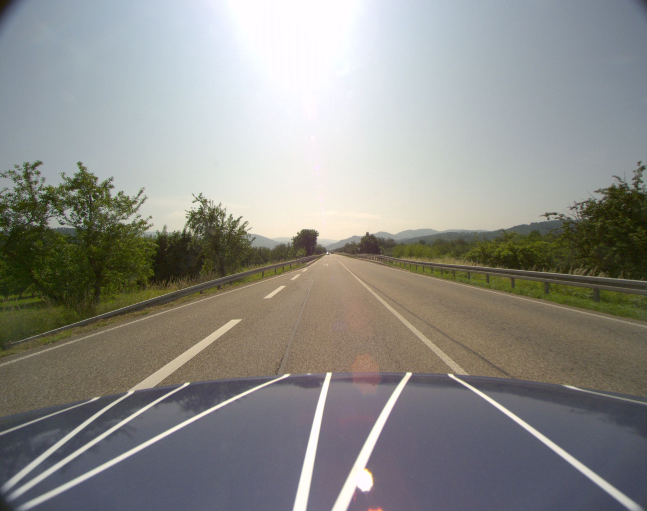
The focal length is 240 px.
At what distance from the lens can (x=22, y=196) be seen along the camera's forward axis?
747 cm

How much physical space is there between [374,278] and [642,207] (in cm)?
1328

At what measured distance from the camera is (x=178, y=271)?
36288 millimetres

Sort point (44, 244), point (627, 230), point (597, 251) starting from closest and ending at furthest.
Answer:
1. point (44, 244)
2. point (627, 230)
3. point (597, 251)

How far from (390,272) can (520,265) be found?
11566 millimetres

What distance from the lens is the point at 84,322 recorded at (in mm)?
7444

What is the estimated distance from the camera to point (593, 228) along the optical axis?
1200 cm

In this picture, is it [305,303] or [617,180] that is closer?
[305,303]

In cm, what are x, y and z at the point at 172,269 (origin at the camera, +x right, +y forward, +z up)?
(-2285, 3643, -209)

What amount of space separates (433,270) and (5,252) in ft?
68.9

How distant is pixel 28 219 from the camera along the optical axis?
26.0 feet

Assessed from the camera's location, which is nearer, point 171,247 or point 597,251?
point 597,251

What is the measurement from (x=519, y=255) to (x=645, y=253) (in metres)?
7.19

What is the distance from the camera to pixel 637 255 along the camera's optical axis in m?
10.7

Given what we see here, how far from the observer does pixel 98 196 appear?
384 inches

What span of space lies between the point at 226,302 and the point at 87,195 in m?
6.31

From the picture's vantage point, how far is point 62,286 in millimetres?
8139

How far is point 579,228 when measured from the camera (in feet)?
45.1

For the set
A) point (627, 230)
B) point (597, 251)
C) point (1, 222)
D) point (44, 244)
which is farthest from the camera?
point (597, 251)

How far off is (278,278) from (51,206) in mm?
10741

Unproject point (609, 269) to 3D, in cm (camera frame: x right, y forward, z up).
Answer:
(1571, 1254, -77)

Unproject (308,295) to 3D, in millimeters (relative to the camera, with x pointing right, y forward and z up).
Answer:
(-604, 9466, -1586)

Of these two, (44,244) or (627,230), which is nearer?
(44,244)
